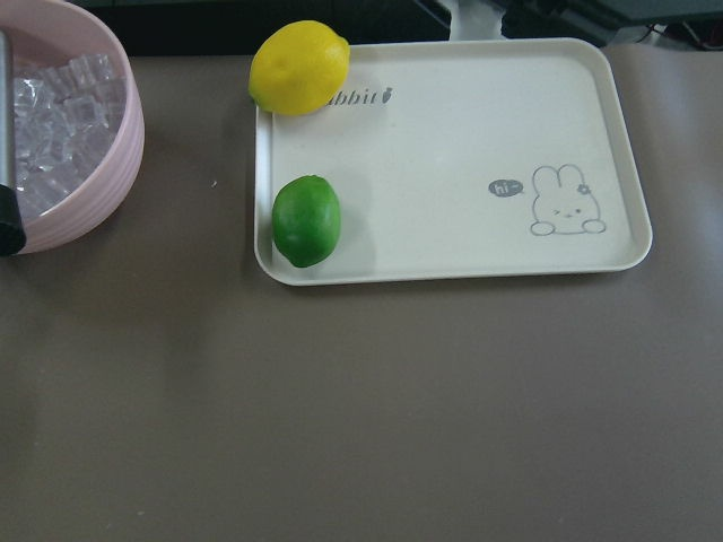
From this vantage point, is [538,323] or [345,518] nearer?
[345,518]

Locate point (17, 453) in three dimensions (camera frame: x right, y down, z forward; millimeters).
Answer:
(-242, 126, 366)

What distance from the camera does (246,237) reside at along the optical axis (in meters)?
0.418

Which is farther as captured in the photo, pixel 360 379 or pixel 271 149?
pixel 271 149

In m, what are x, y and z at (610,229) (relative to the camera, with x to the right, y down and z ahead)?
(0.197, -0.035, 0.417)

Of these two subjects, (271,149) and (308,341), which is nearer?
(308,341)

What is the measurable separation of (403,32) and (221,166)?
204 mm

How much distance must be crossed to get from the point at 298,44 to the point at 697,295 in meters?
0.363

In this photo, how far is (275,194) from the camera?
42.7 centimetres

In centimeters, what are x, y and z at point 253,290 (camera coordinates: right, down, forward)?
(-8.3, 1.3, 40.4)

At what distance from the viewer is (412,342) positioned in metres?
0.390

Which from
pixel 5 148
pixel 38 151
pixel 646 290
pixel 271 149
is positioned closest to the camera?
pixel 5 148

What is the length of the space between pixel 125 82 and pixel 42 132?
73 mm

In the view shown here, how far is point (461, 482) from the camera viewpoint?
35.9 cm

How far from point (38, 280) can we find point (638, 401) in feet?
1.503

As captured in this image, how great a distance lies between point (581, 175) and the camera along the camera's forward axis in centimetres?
43.3

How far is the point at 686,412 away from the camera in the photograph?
37.3 cm

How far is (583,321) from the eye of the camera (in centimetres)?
39.5

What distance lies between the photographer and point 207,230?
42.0 cm

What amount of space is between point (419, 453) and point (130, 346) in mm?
225

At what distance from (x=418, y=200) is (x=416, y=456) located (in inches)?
7.73

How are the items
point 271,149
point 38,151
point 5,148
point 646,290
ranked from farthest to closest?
point 271,149 > point 646,290 > point 38,151 > point 5,148

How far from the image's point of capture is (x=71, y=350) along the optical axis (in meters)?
0.389
